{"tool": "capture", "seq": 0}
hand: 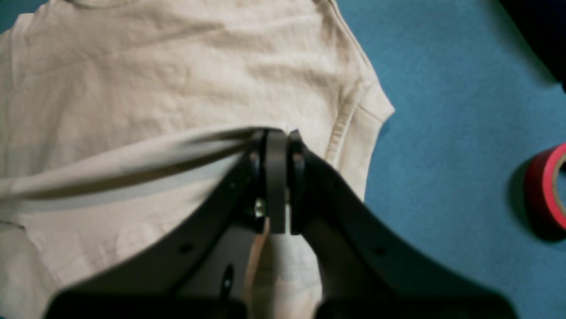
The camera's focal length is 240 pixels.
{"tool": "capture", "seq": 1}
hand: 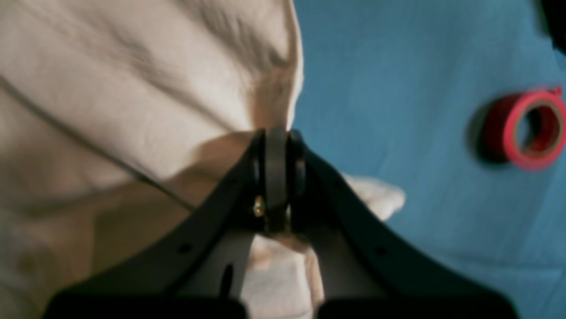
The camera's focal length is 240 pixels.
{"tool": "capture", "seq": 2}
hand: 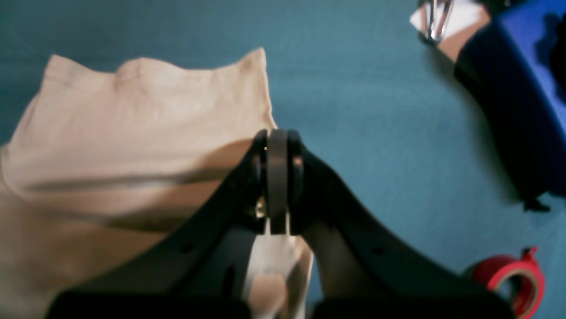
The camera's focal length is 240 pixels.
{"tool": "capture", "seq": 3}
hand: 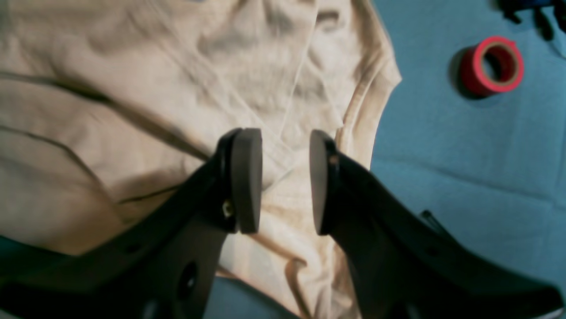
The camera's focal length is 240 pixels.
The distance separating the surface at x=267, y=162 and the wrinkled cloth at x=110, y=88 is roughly 10.8 cm.
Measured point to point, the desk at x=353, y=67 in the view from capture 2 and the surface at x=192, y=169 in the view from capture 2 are 13.2 cm apart.
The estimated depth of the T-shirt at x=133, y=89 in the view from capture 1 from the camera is 13.3 cm.
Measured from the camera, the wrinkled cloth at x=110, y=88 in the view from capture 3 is 15.0 cm away.
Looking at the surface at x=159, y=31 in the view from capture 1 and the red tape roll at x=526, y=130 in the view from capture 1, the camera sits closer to the surface at x=159, y=31 in the view from capture 1.
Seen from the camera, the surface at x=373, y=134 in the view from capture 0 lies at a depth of 14.3 cm.
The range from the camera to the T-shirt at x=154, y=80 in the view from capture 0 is 18.2 cm.
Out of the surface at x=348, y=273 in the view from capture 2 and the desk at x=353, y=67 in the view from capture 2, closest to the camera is the surface at x=348, y=273 in the view from capture 2.
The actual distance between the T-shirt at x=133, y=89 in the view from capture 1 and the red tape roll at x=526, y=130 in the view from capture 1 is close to 23.7 cm.
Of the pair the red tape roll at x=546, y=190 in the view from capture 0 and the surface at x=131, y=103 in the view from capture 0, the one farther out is the surface at x=131, y=103 in the view from capture 0.
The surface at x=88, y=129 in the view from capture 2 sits 16.6 cm from the camera.
